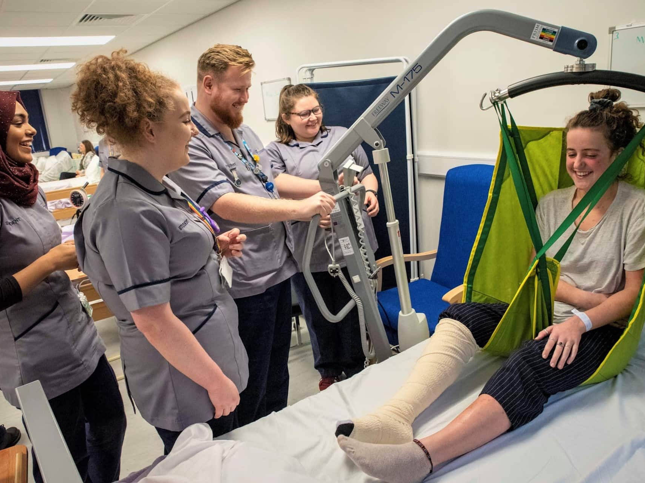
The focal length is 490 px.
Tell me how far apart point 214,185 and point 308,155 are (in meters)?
0.77

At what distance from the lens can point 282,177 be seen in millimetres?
2223

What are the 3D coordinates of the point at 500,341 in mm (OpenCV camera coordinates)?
(573, 323, 1580)

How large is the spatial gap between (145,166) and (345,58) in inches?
114

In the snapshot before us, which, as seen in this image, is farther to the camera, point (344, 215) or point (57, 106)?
point (57, 106)

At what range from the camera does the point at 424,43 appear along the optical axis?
2921 millimetres

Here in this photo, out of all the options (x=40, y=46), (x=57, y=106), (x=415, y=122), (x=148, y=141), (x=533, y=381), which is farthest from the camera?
(x=57, y=106)

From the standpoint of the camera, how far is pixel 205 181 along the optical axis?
166 cm

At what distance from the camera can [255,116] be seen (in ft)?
18.1

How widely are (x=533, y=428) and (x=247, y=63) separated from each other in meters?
1.44

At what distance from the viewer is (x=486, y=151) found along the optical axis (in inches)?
106

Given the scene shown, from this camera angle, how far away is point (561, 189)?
1.75 meters

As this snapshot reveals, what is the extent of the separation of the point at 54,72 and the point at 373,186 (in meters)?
8.62

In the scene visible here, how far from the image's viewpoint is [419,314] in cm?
178

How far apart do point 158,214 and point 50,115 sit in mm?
13067

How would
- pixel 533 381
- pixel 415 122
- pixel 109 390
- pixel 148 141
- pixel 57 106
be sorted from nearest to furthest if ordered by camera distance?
pixel 148 141
pixel 533 381
pixel 109 390
pixel 415 122
pixel 57 106

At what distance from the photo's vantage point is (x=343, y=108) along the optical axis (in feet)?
9.35

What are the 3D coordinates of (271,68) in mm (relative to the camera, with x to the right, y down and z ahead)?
(-500, -1695, 4817)

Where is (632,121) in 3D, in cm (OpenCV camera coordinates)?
(98, -38, 155)

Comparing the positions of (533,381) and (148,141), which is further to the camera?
(533,381)

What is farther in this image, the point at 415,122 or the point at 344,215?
the point at 415,122

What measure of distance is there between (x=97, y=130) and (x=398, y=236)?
0.94m

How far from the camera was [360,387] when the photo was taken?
4.99 feet
